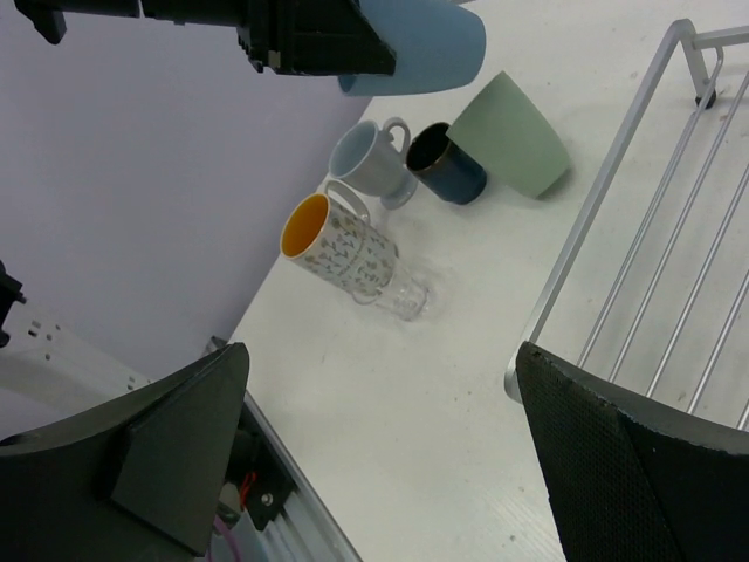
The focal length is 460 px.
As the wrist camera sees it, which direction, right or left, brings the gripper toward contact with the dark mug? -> right
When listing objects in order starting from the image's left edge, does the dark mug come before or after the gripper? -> after
